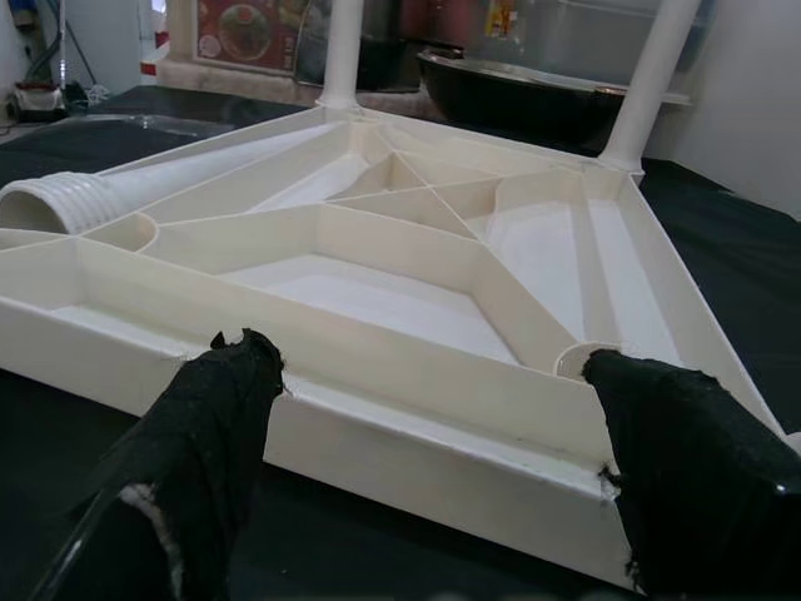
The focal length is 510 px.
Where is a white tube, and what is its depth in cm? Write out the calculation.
Position in the image: (341, 82)
Endpoints: (327, 53), (358, 55)
Span in pixels = sqrt((358 - 327)^2 + (55 - 53)^2) = 31 px
True span: about 3.4 cm
Distance from the camera = focal length * true span / span in pixels = 510 * 3.4 / 31 = 55.9 cm
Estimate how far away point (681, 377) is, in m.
0.080
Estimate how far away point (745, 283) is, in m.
0.377
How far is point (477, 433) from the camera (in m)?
0.162
